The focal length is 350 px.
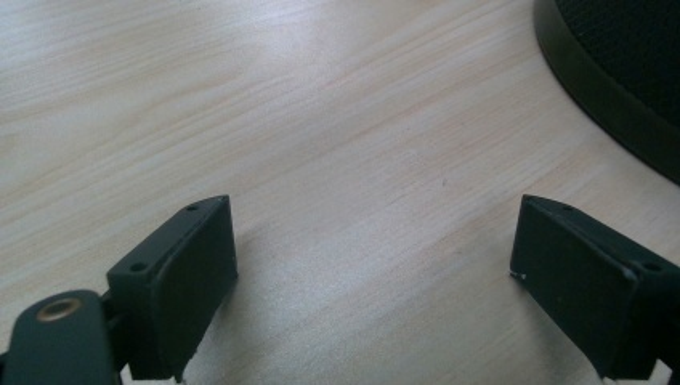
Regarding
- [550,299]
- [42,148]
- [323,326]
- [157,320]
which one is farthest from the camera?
[42,148]

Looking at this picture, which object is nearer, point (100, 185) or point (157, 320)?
point (157, 320)

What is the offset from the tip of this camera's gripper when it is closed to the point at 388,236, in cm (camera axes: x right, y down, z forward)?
(0.7, 0.8, 0.7)

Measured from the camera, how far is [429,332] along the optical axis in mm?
107

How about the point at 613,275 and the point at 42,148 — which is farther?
the point at 42,148

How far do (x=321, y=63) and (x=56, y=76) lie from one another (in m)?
0.113

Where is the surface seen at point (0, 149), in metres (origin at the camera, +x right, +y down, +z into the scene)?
(-0.130, -0.016, 0.132)

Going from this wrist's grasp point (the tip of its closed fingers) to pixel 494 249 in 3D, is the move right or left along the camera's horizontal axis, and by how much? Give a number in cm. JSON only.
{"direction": "right", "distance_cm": 4.3}

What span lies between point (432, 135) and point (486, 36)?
64 millimetres

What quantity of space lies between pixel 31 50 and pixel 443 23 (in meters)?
0.187

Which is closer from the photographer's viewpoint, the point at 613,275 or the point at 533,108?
the point at 613,275

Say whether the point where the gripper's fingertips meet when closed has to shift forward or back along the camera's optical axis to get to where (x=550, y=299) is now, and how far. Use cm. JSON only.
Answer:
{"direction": "back", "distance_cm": 3.1}

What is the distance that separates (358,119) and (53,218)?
11.6 cm

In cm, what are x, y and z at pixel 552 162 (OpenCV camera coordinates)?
(8.3, -1.2, 13.5)

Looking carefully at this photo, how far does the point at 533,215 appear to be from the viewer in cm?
8.8

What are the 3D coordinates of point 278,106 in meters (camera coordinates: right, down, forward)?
(-0.025, -0.035, 0.142)

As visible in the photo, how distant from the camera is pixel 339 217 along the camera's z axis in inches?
4.84

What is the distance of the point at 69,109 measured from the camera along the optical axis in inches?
5.51

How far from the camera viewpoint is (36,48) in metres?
0.154

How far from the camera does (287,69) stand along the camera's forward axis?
15.0cm

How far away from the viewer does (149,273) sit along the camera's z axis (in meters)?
0.062

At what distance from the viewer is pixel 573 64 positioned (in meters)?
0.146

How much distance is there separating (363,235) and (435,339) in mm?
40

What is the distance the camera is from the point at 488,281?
114mm

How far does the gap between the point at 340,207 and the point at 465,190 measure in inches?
1.84

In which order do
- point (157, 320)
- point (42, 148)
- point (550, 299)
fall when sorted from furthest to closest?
point (42, 148), point (550, 299), point (157, 320)

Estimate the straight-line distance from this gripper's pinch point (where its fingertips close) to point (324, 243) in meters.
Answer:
0.019
